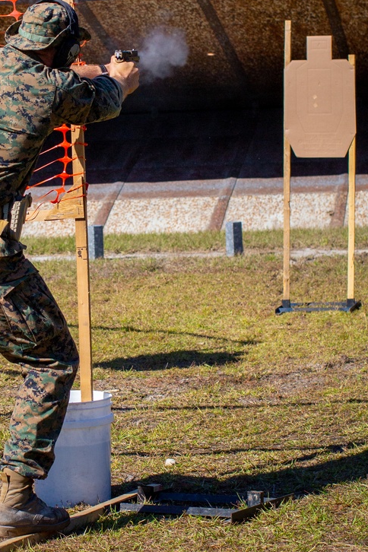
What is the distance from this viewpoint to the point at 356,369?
6.20m

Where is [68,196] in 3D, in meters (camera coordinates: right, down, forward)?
(-0.49, -0.33, 4.12)

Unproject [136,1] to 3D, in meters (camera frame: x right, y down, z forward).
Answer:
(-0.61, -3.57, 12.59)

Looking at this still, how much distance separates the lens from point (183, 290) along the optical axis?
30.7 ft

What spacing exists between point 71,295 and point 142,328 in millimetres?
2233

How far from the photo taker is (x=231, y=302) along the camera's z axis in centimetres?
869

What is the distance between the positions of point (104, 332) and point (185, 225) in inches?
254

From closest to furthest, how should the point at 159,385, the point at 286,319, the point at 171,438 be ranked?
1. the point at 171,438
2. the point at 159,385
3. the point at 286,319

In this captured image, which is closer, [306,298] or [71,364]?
[71,364]

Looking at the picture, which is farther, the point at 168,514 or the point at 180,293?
the point at 180,293

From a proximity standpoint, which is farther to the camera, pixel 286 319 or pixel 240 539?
pixel 286 319

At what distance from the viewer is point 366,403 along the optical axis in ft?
17.7

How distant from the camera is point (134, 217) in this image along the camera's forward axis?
14.1m

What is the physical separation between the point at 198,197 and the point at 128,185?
1.19 m

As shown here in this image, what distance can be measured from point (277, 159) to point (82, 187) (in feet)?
36.0

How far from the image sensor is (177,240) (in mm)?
12753

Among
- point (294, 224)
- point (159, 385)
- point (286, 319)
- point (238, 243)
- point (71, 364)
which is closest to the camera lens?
point (71, 364)

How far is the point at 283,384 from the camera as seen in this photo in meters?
5.92

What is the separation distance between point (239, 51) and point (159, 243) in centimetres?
342

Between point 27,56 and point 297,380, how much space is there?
3219 mm

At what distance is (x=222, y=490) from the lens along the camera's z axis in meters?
4.11

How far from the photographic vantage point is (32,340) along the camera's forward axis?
332cm

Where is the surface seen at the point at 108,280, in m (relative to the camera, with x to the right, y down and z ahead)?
(-0.77, 0.05, 10.04)
